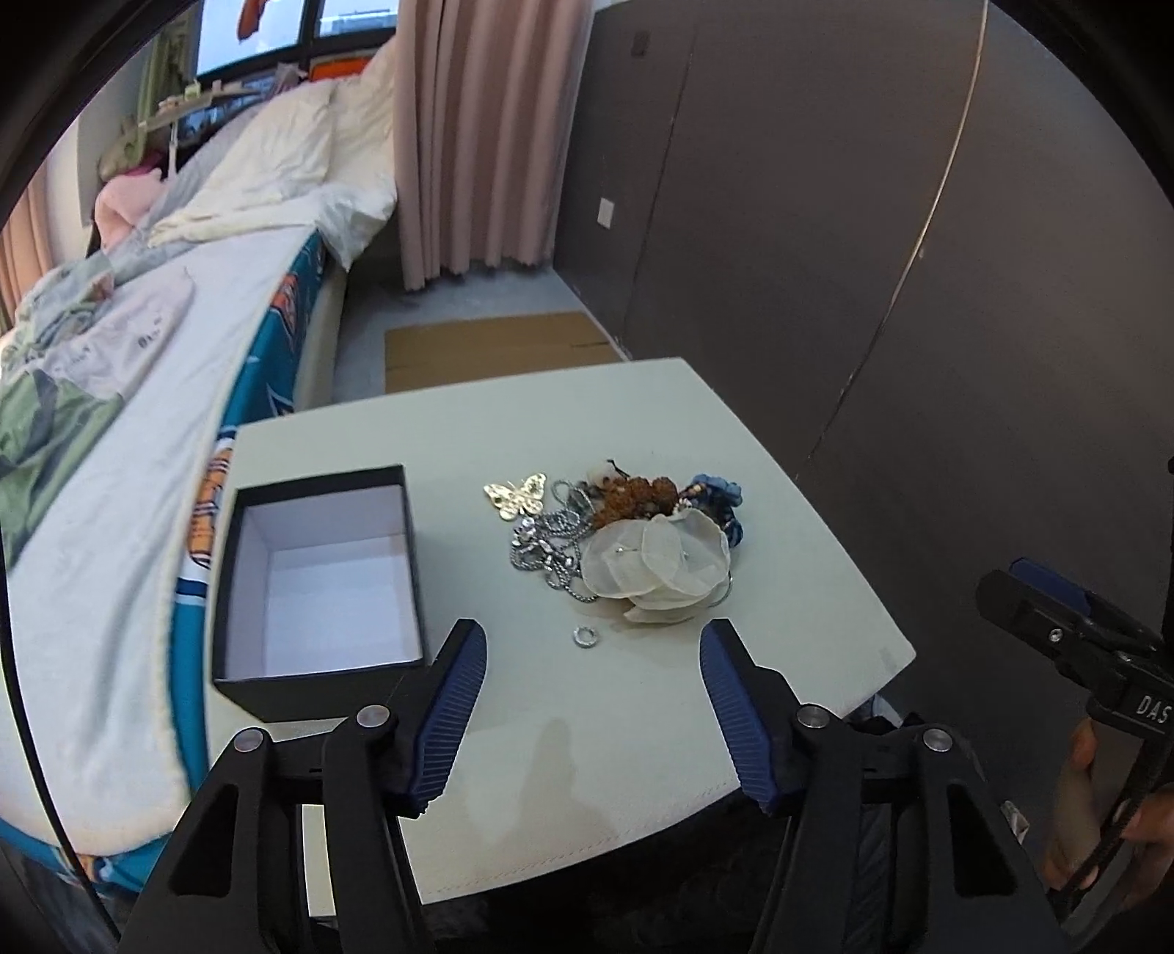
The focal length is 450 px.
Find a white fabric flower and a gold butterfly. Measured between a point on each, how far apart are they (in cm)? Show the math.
White fabric flower: at (657, 561), depth ≈ 24.1 cm
Gold butterfly: at (519, 494), depth ≈ 30.1 cm
Gap across the image ≈ 9.2 cm
Depth gap = 30.1 − 24.1 = 6.0 cm
Total distance = √(gap across the image² + depth gap²) = √(9.2² + 6.0²) = 11.0 cm
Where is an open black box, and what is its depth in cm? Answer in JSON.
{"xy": [323, 585], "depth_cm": 23.3}
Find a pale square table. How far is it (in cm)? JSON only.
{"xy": [588, 734], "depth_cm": 20.8}
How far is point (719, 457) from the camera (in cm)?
36.2
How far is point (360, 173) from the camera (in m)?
1.016
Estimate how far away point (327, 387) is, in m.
0.801
